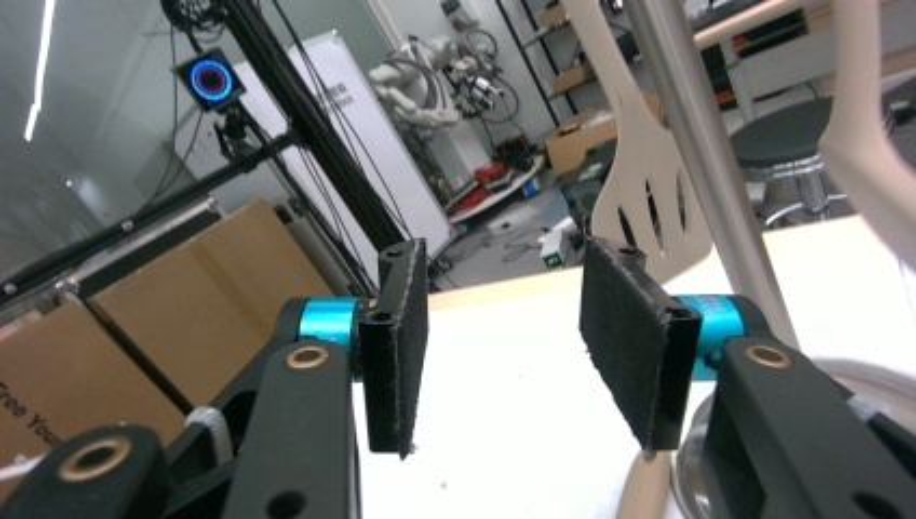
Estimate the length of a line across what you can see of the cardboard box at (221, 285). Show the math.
Real size ≈ 71.1 cm
Edges: (145, 354), (283, 230)
Size in the image = √((283 - 145)² + (354 - 230)²) = 186 px
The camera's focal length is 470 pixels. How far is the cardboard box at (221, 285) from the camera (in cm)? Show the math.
Depth = focal length · real size / size in the image = 470 · 71.1 / 186 = 179.7 cm
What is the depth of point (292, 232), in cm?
226.3
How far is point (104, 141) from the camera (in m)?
2.386
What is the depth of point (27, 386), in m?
1.498
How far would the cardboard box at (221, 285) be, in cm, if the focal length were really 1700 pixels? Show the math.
Depth = focal length · real size / size in the image = 1700 · 71.1 / 186 = 649.8 cm
